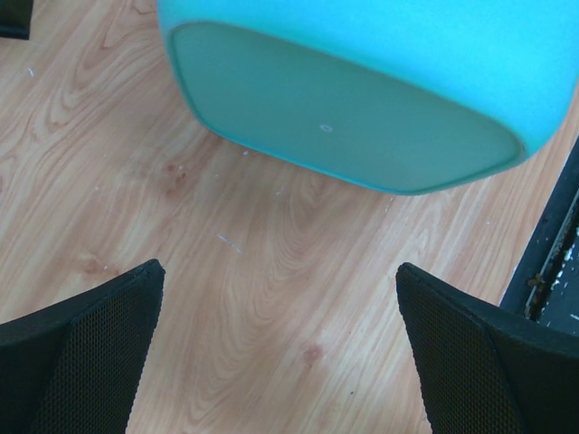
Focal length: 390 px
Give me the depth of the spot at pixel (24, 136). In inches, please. 11.2 inches
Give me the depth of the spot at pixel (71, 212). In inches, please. 11.1 inches
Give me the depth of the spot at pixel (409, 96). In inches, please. 5.9 inches
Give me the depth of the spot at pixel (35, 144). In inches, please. 11.2 inches
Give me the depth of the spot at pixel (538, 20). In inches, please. 5.6 inches
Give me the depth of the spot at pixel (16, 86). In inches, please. 11.4 inches
